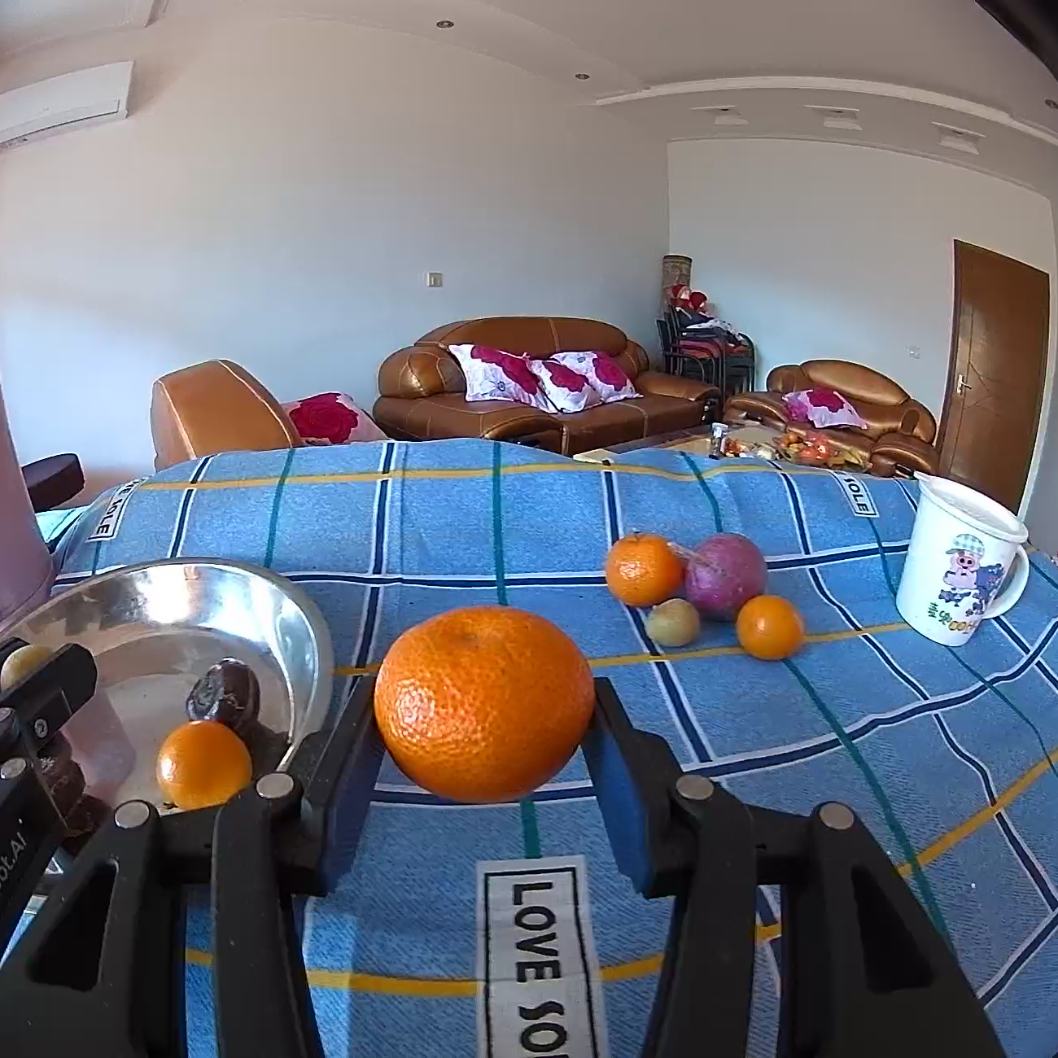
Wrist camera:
Q1. To reach the large round orange fruit at pixel (481, 692), does the shiny steel bowl at pixel (155, 626) need to go left or right, judging by the image?
A1. right

Q2. If the small orange at pixel (205, 766) stays put, which way does the large round orange fruit at pixel (481, 692) go to reach it, right or left?
A2. left

Q3. Suppose the small orange at pixel (205, 766) doesn't move. Would the large round orange fruit at pixel (481, 692) have to travel farther from the camera or closer to the camera to reach it?
A3. farther

